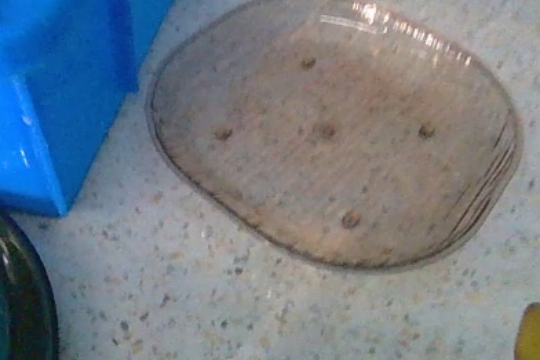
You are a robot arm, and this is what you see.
Lateral offset, tool tip to the translucent brownish plate near x=335, y=127? -> Approximately 0.04 metres to the right.
Give the along-axis distance from the fingertip plane to the translucent brownish plate near x=335, y=127. -> That'd be 0.15 metres.
